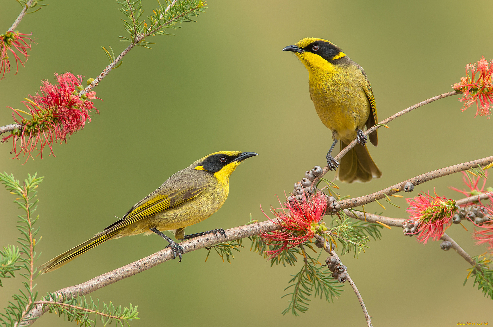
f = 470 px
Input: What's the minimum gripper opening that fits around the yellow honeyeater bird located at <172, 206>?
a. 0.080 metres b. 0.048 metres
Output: b
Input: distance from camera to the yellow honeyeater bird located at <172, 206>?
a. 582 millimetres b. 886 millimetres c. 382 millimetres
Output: c
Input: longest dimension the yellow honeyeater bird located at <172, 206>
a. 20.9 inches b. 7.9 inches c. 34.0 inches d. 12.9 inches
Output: b
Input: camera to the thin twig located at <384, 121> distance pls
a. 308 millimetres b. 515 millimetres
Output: a
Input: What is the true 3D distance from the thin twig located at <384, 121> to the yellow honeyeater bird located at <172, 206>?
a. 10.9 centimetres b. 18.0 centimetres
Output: b
